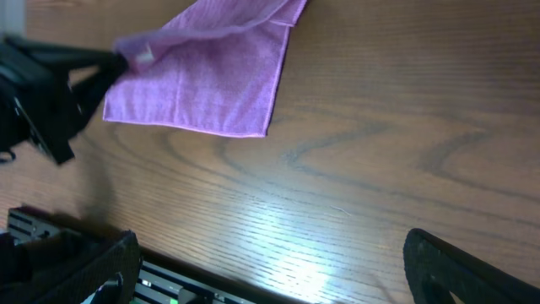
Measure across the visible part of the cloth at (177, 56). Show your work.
Actual size ~ 16.8 cm
Endpoints: (117, 49), (280, 70)
Apparent size = sqrt((280 - 117)**2 + (70 - 49)**2) = 164 px
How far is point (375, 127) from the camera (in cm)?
27.4
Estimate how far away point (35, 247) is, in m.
0.390
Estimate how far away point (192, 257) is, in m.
0.362
